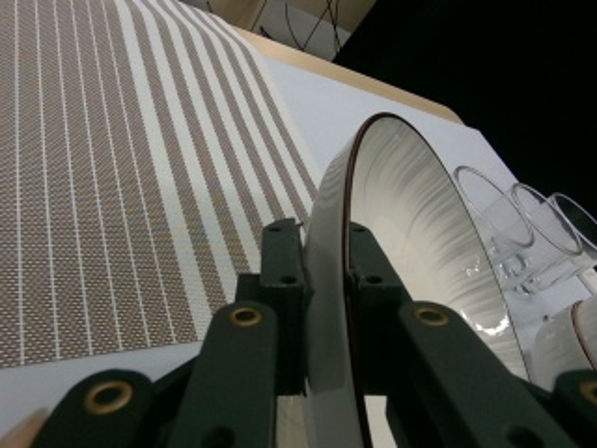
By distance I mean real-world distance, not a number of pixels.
The spot at [409, 71] and the spot at [40, 366]: distance?
=> ~1703 millimetres
Are the camera and the spot at [40, 366] more than 70 millimetres apart?
=> Yes
Of the spot at [385, 81] and the spot at [241, 155], which lies nearer to the camera?
=> The spot at [241, 155]
In this photo, does the spot at [181, 129] lie less than 500 millimetres from the point the shot was taken from?
=> Yes
